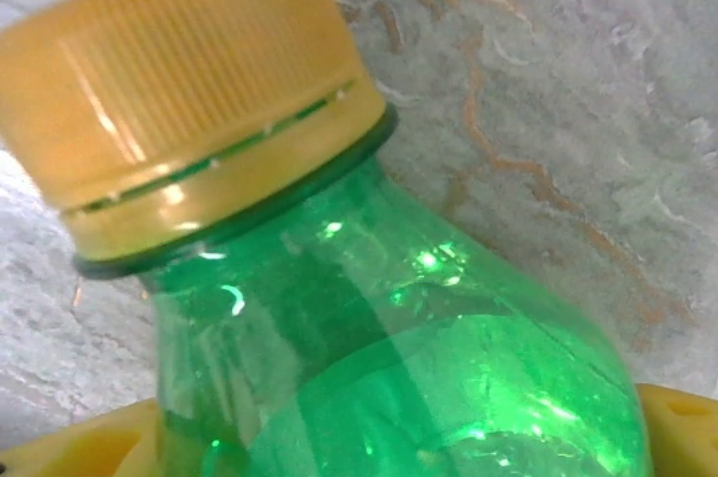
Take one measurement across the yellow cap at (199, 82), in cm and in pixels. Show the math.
Actual size ≈ 4.9 cm
Edge pixels: (24, 169), (340, 13)
Size in the image = √((340 − 24)² + (169 − 13)²) = 352 px
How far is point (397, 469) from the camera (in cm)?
6.3
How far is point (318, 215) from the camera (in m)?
0.08
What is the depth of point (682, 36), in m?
0.09
